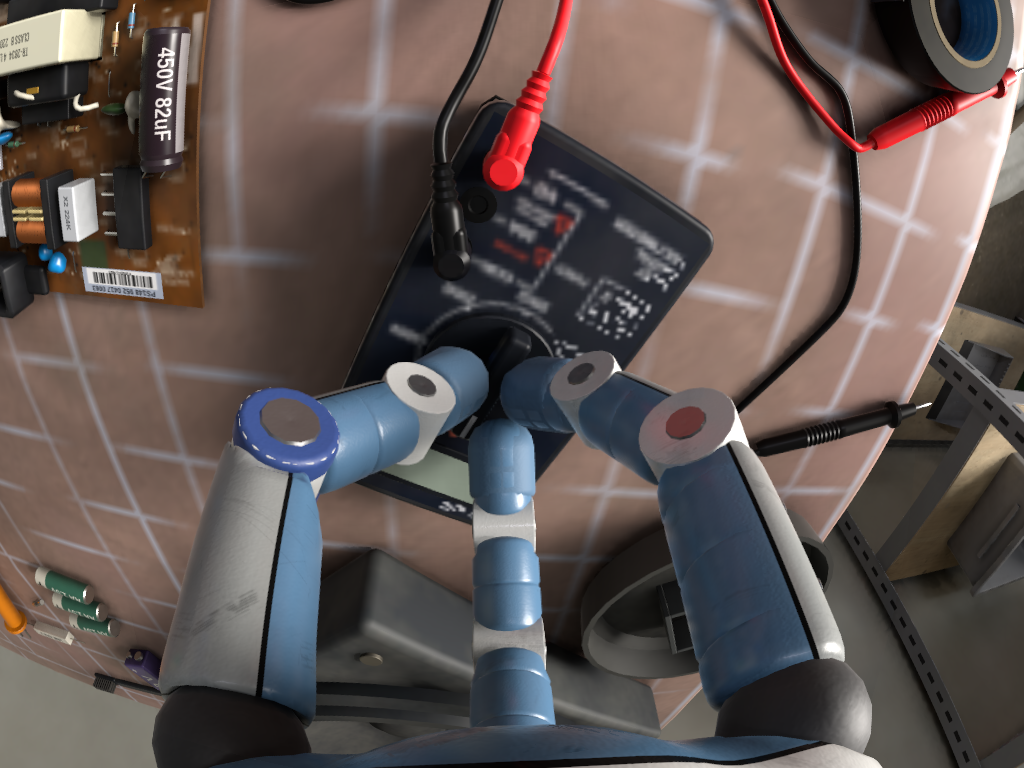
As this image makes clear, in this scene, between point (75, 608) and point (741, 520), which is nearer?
point (741, 520)

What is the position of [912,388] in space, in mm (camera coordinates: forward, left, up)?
(188, -184, -2)

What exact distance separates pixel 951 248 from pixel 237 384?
11.15 inches

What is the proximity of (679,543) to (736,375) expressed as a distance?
127 mm

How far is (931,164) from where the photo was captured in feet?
0.432

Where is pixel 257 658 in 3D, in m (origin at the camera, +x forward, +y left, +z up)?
(0.046, 0.028, -0.030)

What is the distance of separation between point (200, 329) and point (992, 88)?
298 mm

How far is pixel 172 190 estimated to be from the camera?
125 millimetres

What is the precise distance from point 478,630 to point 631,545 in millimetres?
129

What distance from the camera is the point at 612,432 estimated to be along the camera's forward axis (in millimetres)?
96

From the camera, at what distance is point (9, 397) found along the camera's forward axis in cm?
16.6

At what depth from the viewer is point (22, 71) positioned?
0.084 m

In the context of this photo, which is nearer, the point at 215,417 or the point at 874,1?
the point at 874,1

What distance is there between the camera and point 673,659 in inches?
10.72

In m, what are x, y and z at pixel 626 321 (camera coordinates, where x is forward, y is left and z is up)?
(0.137, -0.031, 0.017)

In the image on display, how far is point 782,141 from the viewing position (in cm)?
13.1

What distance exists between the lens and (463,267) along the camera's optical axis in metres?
0.113

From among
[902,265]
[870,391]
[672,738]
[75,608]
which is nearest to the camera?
[902,265]

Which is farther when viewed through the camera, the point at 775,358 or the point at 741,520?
the point at 775,358

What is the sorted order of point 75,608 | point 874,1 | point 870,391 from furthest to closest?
point 75,608 → point 870,391 → point 874,1

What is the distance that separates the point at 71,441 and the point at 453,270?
0.215 m

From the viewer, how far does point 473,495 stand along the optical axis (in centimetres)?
13.5

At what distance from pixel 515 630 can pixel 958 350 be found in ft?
4.599
